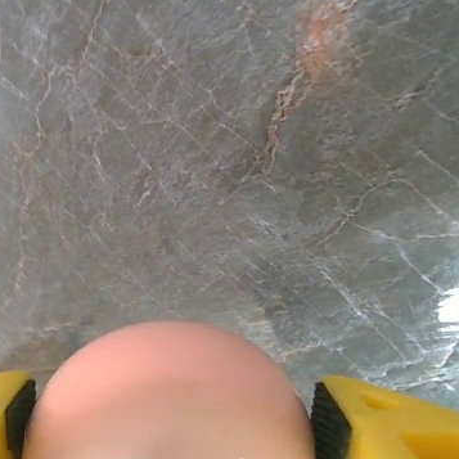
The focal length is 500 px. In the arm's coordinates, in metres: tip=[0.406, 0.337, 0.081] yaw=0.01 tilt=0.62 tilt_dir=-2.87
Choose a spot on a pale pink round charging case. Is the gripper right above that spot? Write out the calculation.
Pale pink round charging case: pixel (170, 426)
Where the gripper would land: (179, 398)
Offset right in the image ≈ 0.006 m
Offset up in the image ≈ 0.012 m (measured in the arm's xy plane; from this camera angle, the point appears below the landing spot)
Image right, in the arm's axes = (cos(yaw), sin(yaw)) = (cos(0.01), sin(0.01)) = (1.000, 0.010)
Image up, in the arm's axes = (-sin(yaw), cos(yaw)) = (-0.010, 1.000)
Move = offset right * image right + offset up * image up = 0.006 * (1.000, 0.010) + 0.012 * (-0.010, 1.000) = (0.006, 0.012) m
New position = tip + move = (0.406, 0.337) + (0.006, 0.012) = (0.412, 0.349) m
Length of the move = sqrt(0.006^2 + 0.012^2) = 0.013 m
Lined up (within 0.02 m)? 0.013 < 0.02, so yes
